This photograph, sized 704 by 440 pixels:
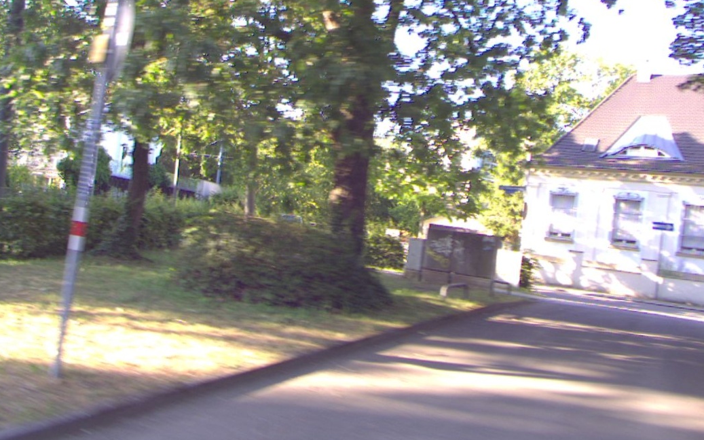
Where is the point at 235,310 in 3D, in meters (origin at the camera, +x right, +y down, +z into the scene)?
(-1.53, 1.15, 8.74)

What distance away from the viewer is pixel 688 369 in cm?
926

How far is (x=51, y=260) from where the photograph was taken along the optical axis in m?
12.8

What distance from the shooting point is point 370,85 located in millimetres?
7467

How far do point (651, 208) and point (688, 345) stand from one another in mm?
19690

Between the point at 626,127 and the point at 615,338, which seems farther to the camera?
the point at 626,127

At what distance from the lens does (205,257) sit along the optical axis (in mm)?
9797

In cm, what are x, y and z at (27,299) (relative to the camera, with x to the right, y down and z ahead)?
(-390, 91, 787)

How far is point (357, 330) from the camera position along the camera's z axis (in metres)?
8.42

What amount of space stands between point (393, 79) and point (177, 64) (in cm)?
308

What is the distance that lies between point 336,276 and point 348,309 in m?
0.80

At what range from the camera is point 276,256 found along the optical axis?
31.0ft

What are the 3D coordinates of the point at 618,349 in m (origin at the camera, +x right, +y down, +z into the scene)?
(4.01, 1.88, 10.32)

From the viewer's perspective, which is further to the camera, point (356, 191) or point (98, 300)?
point (356, 191)

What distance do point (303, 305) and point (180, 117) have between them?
3403 millimetres

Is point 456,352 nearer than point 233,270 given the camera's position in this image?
Yes

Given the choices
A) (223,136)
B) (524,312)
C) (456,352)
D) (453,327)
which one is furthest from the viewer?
(223,136)

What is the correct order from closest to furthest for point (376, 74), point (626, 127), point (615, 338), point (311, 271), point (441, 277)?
point (376, 74)
point (311, 271)
point (615, 338)
point (441, 277)
point (626, 127)

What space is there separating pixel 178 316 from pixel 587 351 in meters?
5.75

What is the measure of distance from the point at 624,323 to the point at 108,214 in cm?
1206

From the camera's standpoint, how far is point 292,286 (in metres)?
9.34

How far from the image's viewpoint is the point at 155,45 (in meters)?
7.31

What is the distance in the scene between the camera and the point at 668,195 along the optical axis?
29.7 meters
